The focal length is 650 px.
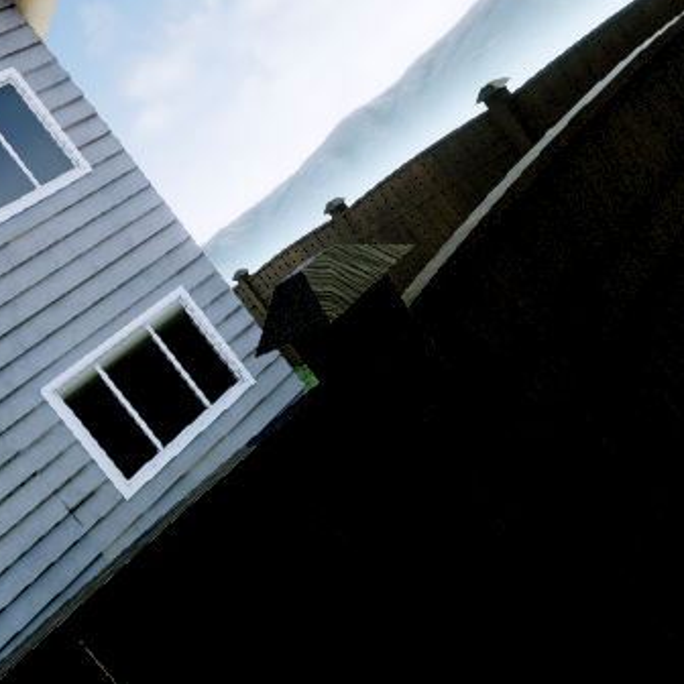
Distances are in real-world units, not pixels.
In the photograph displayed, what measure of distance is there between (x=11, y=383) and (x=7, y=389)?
71 mm

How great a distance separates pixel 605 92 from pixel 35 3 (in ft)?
23.0

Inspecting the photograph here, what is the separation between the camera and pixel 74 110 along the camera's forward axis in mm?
6920

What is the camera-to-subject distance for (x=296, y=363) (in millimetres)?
13122

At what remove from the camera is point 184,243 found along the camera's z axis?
7.35 meters

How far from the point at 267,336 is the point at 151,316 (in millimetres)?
5636

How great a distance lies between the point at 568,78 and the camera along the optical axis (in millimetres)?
7184

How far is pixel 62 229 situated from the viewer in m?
6.51

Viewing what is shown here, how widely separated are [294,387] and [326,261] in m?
6.29

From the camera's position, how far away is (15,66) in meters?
6.63

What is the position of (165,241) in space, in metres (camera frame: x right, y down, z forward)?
(-2.03, -1.15, 7.21)

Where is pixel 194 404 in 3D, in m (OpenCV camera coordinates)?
(-1.65, 0.69, 7.00)

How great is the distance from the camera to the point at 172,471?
6606 mm

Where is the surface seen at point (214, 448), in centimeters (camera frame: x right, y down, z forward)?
(-141, 117, 696)

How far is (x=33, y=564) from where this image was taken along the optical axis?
5.59 metres

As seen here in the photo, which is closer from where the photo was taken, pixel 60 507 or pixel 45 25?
pixel 60 507

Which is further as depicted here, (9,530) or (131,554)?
(9,530)

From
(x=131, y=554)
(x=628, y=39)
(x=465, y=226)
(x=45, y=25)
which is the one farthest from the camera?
(x=45, y=25)

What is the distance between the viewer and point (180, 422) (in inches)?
270

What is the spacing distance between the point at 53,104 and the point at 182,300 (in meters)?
2.59

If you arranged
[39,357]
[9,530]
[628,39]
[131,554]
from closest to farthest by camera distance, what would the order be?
[131,554], [9,530], [39,357], [628,39]

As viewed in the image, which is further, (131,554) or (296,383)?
(296,383)

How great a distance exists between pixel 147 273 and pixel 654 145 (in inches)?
214
